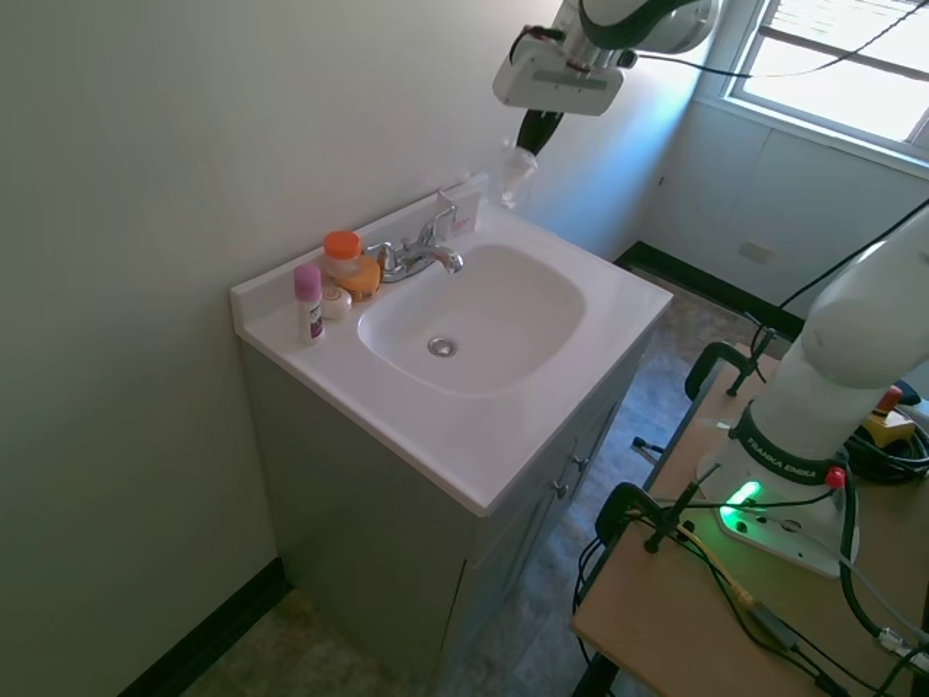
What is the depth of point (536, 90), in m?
0.770
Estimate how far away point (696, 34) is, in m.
0.655
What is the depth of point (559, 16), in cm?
73.4
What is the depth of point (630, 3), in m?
0.578
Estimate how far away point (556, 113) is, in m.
0.831
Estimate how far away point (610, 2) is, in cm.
58.6
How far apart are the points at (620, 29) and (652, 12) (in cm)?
3.4
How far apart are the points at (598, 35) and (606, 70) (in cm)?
18.0
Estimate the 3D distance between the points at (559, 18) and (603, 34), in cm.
15.4
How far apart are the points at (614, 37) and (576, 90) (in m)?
0.200
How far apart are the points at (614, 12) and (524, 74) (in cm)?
17.0
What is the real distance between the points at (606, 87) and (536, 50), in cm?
15.5
